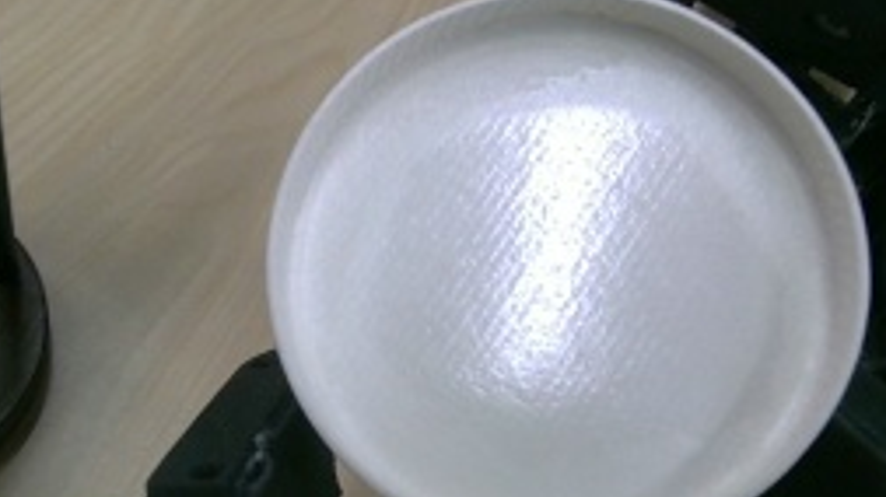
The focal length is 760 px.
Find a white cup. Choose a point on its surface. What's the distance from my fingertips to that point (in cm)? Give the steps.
Where the fingertips would meet: at (534, 397), depth ~ 11.4 cm
White cup: at (569, 239), depth ~ 7.3 cm
Ahead = object depth - fingertip depth = 7.3 - 11.4 = -4.1 cm
Right of the fingertips ~ 0.0 cm
Down from the fingertips ~ -1.8 cm
Straight-line distance = sqrt(ahead**2 + right**2 + down**2) = sqrt((-4.1)**2 + 0.0**2 + (-1.8)**2) = 4.5 cm
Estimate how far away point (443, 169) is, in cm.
7.4
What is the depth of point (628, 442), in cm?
7.1
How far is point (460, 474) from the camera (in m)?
0.07
